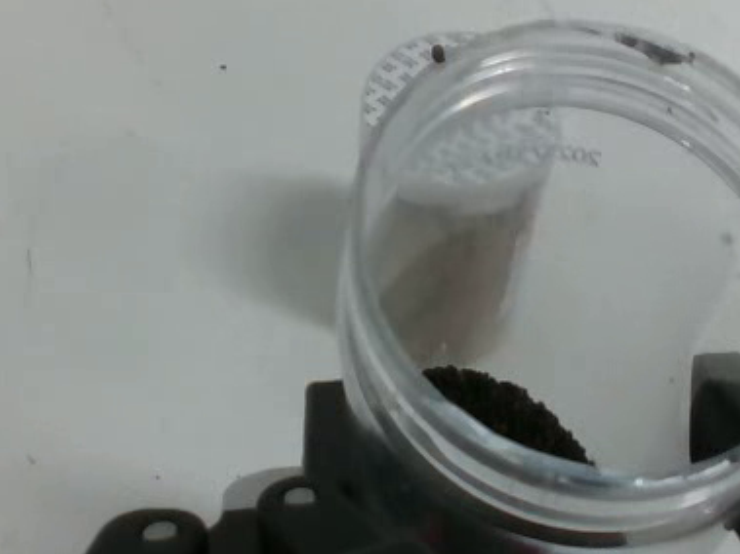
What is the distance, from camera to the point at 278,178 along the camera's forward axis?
19.62 inches

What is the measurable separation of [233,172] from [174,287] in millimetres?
60

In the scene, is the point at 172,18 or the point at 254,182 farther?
the point at 172,18

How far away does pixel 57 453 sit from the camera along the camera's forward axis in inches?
17.02

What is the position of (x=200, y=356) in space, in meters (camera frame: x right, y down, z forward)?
(-0.066, 0.031, 0.455)

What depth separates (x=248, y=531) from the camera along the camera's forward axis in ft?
0.477

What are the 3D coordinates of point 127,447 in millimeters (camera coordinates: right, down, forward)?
(-90, 63, 435)

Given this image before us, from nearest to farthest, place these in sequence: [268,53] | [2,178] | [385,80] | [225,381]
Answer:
[385,80] → [225,381] → [2,178] → [268,53]

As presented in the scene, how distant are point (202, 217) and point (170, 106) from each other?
0.060m

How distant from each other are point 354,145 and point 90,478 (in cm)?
18.1

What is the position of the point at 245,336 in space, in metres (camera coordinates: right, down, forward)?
(-0.049, 0.023, 0.460)

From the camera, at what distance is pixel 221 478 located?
43.0 centimetres

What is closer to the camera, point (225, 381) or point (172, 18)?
point (225, 381)

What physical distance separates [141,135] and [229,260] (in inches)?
2.92

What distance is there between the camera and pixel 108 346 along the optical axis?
17.93 inches

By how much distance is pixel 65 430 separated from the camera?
1.435ft

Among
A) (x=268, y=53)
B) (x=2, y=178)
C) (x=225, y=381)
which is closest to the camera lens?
(x=225, y=381)

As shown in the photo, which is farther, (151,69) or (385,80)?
(151,69)

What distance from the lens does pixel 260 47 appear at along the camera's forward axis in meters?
0.534

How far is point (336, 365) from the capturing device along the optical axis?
454 millimetres

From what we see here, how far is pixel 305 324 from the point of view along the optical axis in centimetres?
46.3

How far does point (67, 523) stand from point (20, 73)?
0.211 metres

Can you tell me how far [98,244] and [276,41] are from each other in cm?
13.0
